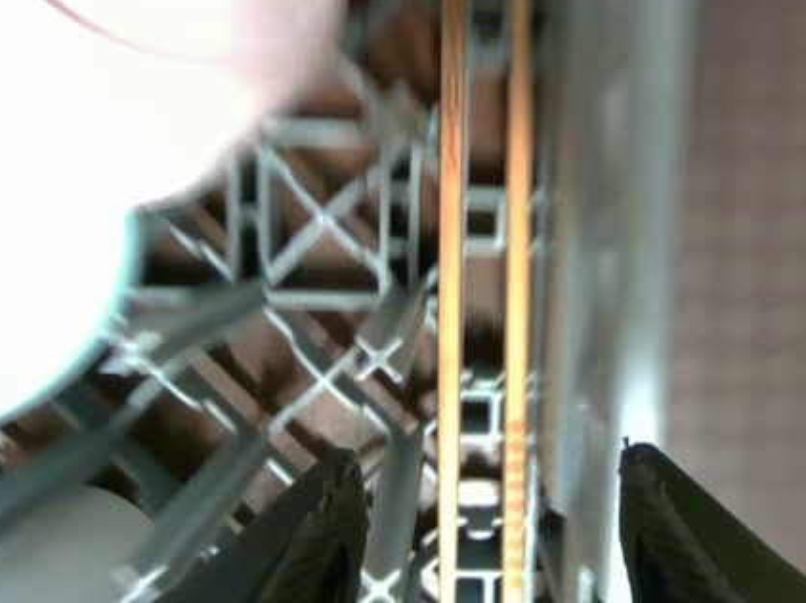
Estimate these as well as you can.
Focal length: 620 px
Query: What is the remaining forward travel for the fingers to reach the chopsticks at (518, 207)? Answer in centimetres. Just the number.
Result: 12.3
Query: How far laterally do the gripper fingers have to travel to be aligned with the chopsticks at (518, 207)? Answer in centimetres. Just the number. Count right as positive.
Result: 1.3
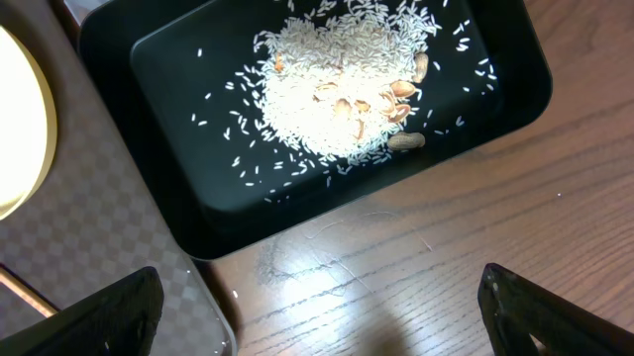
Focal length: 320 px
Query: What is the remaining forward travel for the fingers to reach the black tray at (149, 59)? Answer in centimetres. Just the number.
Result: 19.4
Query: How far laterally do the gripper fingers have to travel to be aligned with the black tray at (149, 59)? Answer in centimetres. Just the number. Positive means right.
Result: -13.1
